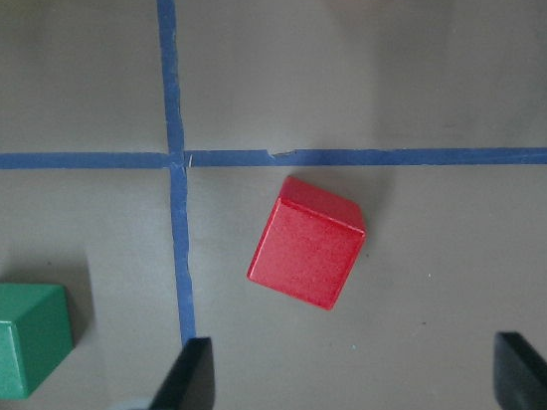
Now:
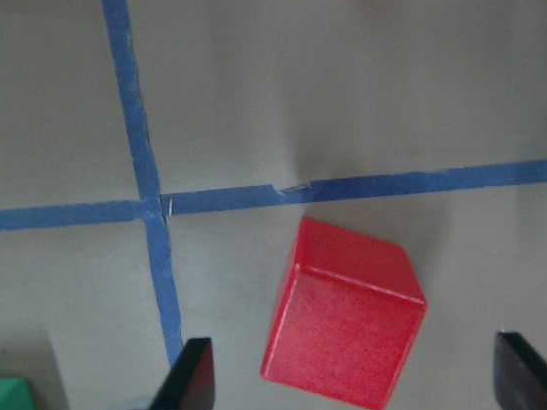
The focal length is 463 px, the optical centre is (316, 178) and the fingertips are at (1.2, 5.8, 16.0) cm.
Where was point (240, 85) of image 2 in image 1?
[250, 75]
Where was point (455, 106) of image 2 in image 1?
[403, 104]
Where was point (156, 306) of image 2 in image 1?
[171, 235]
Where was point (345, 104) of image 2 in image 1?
[324, 96]
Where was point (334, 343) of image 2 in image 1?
[300, 256]
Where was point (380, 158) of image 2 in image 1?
[347, 137]
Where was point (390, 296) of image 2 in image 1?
[341, 225]
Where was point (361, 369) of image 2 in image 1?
[317, 276]
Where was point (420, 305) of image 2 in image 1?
[361, 233]
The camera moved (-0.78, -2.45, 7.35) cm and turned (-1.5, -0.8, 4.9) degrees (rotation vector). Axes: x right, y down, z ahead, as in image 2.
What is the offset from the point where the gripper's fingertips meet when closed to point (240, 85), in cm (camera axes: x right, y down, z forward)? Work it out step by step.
In image 1: (250, 75)
Lens distortion: small, but there's too little parallax to triangulate reliably
Depth by eye ≈ 19.2 cm
Right of the camera = (x - centre x) * depth / focal length = (240 - 316) * 19.2 / 463 = -3.2 cm
Down from the camera = (y - centre y) * depth / focal length = (85 - 178) * 19.2 / 463 = -3.9 cm
From the fingertips = (right, down, depth) - fingertips = (-3.2, -3.9, 19.2) - (1.2, 5.8, 16.0) = (-4.4, -9.7, 3.2) cm
Is that point where the fingertips would close? no
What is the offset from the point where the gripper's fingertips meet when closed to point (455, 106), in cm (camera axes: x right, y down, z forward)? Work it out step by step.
In image 1: (403, 104)
Lens distortion: small
With the camera's turn undone = (403, 104) rotated by (1.5, 0.8, -4.9) degrees = (403, 84)
Disparity in x = 403 - 455 = -52 px
Pixels from centre = 403 - 316 = 87 px
Depth = (focal length * move right - pixels from centre * move ahead) / disparity = (463 * (-0.78) - 87 * 7.35) / (-52) = (-361.14 - 639.45) / (-52) = -1000.59 / (-52) = 19.2 cm
Right of the camera = (x - centre x) * depth / focal length = (455 - 316) * 19.2 / 463 = 5.8 cm
Down from the camera = (y - centre y) * depth / focal length = (106 - 178) * 19.2 / 463 = -3.0 cm
From the fingertips = (right, down, depth) - fingertips = (5.8, -3.0, 19.2) - (1.2, 5.8, 16.0) = (4.6, -8.8, 3.2) cm
Is that point where the fingertips would close? no
